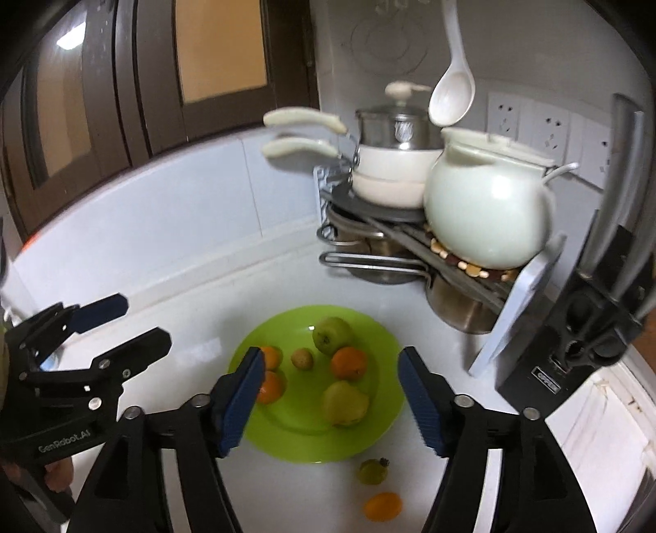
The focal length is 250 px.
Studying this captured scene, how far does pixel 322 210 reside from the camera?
479mm

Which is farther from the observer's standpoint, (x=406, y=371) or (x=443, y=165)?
(x=443, y=165)

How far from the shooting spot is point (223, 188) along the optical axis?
1.292ft

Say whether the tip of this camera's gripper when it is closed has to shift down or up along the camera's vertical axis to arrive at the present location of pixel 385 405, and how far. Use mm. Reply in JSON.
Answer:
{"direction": "down", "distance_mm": 97}

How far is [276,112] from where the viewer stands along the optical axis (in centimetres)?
30.8

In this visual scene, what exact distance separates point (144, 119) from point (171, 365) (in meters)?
0.433

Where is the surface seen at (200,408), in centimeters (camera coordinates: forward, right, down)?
(6.7, -4.3, 4.2)

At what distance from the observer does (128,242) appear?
344mm

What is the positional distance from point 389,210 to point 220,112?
361 mm

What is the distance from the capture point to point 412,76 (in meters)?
0.297

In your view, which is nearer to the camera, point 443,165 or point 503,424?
point 503,424

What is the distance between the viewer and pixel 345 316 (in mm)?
348

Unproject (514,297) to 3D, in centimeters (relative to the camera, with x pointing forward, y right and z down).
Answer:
(17.4, 15.5, 1.4)

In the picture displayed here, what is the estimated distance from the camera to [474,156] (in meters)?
0.168

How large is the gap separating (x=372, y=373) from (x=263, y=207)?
35.0 centimetres

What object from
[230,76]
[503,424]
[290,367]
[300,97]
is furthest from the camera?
[300,97]

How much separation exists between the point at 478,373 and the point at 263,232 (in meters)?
0.438

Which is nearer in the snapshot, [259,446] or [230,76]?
[259,446]

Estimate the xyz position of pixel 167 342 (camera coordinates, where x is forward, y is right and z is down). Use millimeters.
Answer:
(122, -97, 36)

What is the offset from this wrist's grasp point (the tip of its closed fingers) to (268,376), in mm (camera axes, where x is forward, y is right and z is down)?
(129, -71, 68)

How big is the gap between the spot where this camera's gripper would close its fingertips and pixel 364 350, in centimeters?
19.4

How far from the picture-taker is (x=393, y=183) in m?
0.316

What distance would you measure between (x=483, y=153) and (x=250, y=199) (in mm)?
388

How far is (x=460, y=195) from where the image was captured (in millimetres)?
199

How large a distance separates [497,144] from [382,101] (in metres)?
0.299

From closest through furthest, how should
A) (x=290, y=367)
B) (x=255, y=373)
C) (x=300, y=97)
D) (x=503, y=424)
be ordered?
1. (x=503, y=424)
2. (x=255, y=373)
3. (x=290, y=367)
4. (x=300, y=97)

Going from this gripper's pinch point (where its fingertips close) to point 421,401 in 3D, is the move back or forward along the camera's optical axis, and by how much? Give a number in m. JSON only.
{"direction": "back", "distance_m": 0.048}
